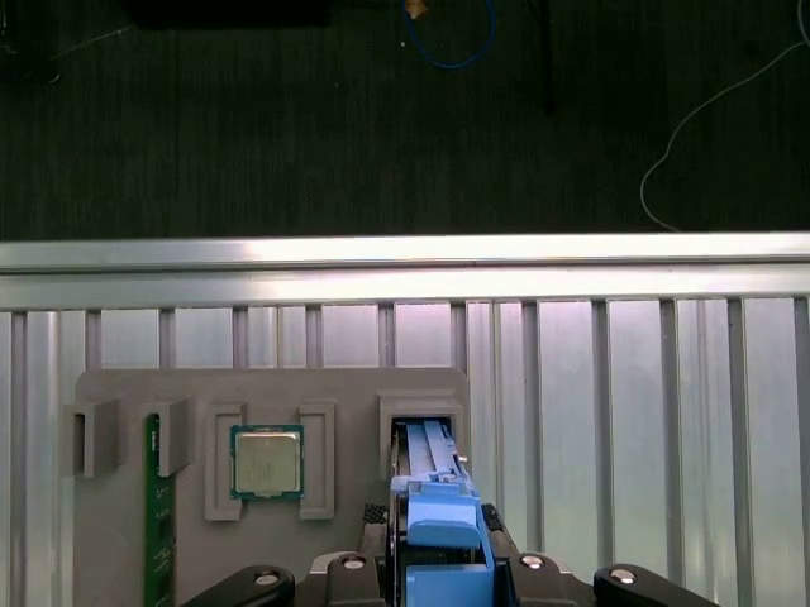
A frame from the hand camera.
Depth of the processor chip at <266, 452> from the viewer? Roughly 0.249 m from the viewpoint.
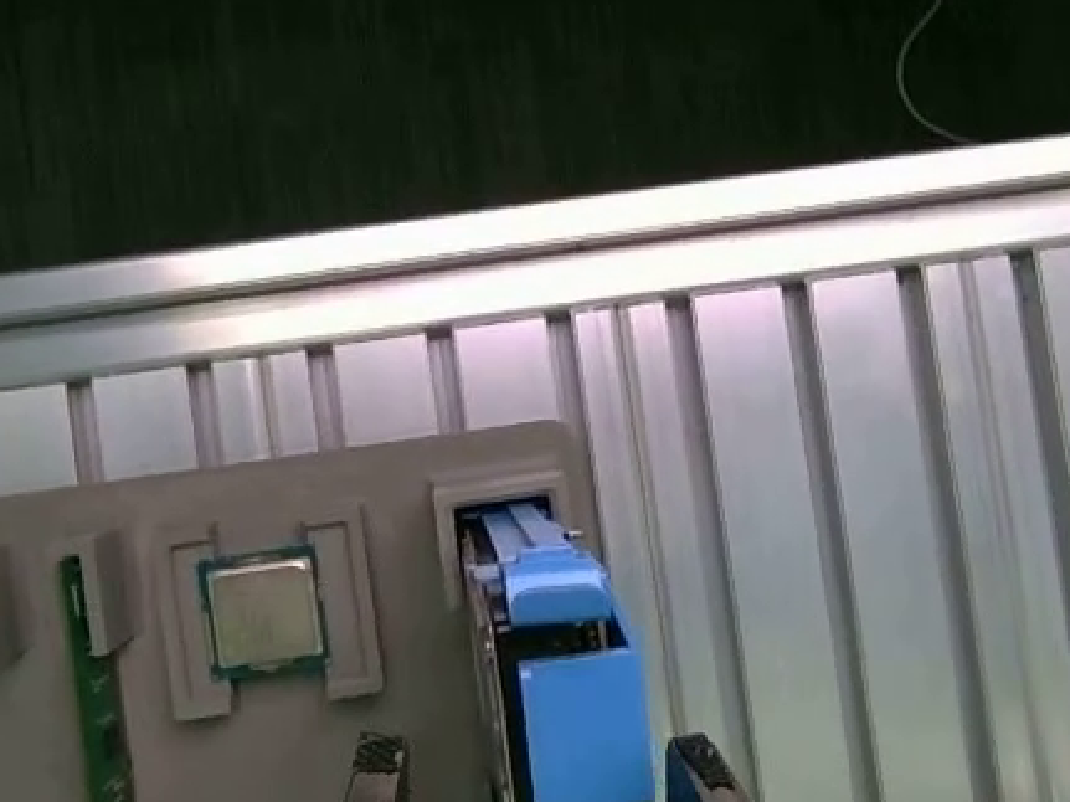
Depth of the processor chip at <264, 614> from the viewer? Roughly 0.296 m from the viewpoint.
